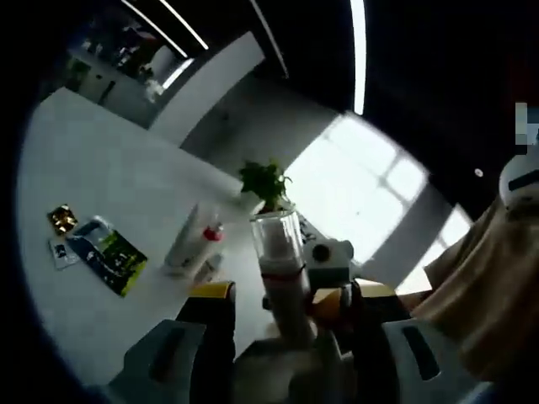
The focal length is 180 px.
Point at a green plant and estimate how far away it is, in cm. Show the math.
Position in the image: (265, 181)
Edges: (241, 186), (284, 185)
Size in pixels = √((284 - 241)² + (186 - 185)²) = 43 px
True size ≈ 27.3 cm
Depth = focal length × true size / size in pixels = 180 × 27.3 / 43 = 114.3 cm
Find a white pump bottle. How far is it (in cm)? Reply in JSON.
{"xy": [280, 269], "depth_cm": 11.2}
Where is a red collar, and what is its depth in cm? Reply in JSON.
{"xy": [211, 232], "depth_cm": 31.9}
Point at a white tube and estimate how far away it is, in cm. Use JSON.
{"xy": [184, 240], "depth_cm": 26.9}
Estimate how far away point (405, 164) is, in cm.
210.5
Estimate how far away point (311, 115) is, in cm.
257.8
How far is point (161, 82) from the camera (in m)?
1.996
